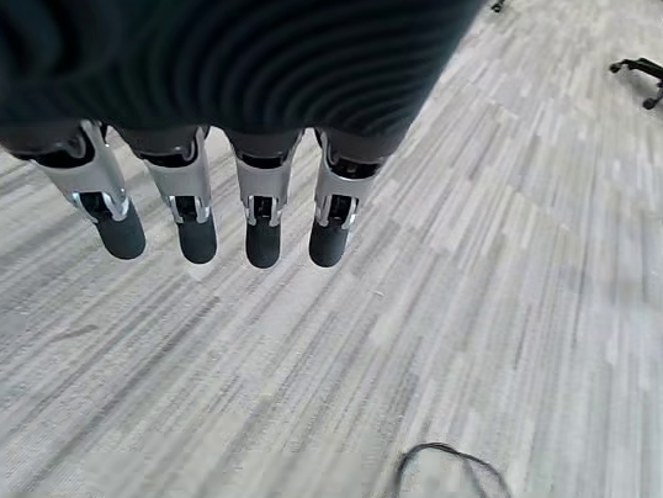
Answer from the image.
Relative to the camera, point (85, 112) sits at a depth of 6 centimetres.
Point (31, 20) has a depth from the camera of 4 centimetres.
The camera sees point (256, 370) at a depth of 61 centimetres.
The distance between the lens and point (168, 290) is 61 centimetres.
In this image, the depth of point (238, 91) is roughly 6 centimetres.
From the lens, point (185, 446) is about 53 centimetres away.
The image puts point (171, 492) at a depth of 50 centimetres.
distance from point (31, 20) to point (171, 492) is roughly 61 centimetres
